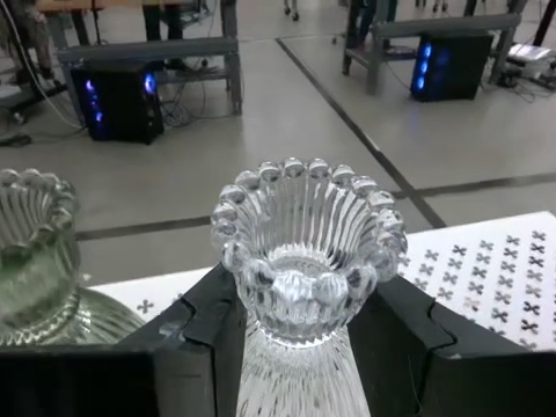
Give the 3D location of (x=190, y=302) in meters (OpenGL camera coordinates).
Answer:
(-0.017, -0.019, -0.073)

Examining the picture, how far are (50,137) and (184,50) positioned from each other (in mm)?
1104

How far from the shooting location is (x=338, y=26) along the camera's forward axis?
15.399ft

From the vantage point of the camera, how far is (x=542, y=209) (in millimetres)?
1847

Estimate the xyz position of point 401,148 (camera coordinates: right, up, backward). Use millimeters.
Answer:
(744, 361, -2312)

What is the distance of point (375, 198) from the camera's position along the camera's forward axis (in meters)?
0.09

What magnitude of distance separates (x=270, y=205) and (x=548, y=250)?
17.5 centimetres

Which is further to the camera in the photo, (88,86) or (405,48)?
(405,48)

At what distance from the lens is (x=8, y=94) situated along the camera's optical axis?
262.8 cm

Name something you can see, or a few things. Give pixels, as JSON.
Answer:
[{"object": "clear ribbed glass cup", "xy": [306, 250]}]

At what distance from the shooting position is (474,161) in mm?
2192

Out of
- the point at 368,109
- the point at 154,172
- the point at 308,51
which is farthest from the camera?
the point at 308,51

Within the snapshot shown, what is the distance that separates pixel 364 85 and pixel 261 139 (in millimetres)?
1210

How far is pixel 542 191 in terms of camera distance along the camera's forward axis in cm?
195.9

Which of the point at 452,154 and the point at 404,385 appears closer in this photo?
the point at 404,385

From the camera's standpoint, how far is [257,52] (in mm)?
3987

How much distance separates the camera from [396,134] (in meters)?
2.45
